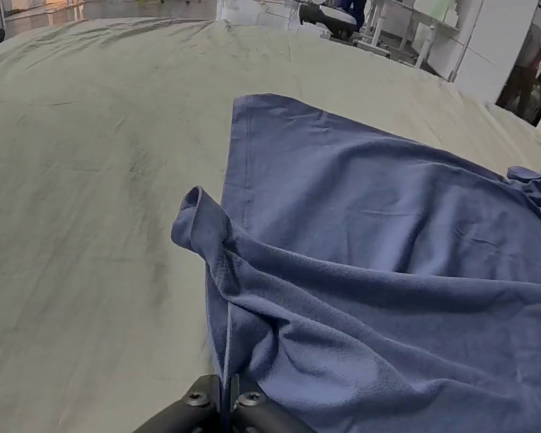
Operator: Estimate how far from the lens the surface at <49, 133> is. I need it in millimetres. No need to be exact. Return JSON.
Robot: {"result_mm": 249}
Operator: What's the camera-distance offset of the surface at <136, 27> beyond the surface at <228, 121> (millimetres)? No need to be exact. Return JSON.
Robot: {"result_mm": 306}
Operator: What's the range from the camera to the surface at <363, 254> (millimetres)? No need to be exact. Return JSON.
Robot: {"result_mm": 206}
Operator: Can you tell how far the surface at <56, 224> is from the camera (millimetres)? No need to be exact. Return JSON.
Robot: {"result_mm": 176}
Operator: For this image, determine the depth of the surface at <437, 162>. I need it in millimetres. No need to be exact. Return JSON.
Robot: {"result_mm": 332}
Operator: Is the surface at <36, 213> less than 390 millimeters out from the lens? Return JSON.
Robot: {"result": true}
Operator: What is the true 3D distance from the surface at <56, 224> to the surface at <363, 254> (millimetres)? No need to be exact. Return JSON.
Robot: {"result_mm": 217}
